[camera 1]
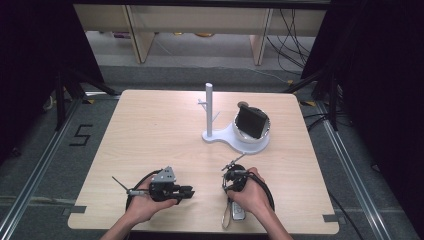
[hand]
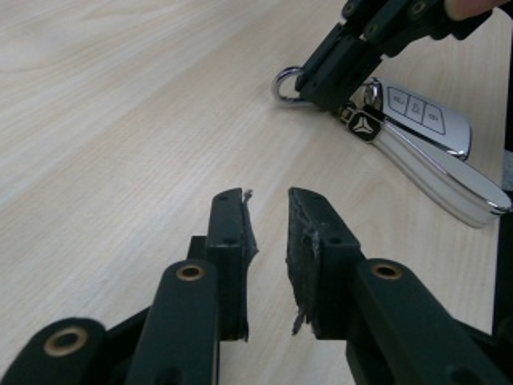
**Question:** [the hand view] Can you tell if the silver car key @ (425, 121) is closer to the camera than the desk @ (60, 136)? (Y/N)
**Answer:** N.

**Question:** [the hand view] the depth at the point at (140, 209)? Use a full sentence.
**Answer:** From where the picture was taken, the point at (140, 209) is about 13.9 cm away.

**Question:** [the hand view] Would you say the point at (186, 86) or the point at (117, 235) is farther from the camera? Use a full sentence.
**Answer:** Between the point at (186, 86) and the point at (117, 235), the more distant from the lens is the point at (186, 86).

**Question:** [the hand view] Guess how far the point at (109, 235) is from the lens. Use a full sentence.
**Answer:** The z-distance from the camera to the point at (109, 235) is 12.9 cm.

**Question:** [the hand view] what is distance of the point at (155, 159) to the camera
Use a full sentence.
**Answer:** From where the picture was taken, the point at (155, 159) is about 15.6 cm away.

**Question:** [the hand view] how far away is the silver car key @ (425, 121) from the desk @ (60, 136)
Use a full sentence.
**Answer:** The distance from the desk @ (60, 136) to the silver car key @ (425, 121) is 19.0 cm.

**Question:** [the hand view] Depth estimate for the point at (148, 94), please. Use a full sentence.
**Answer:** The camera is separated from the point at (148, 94) by 17.8 cm.

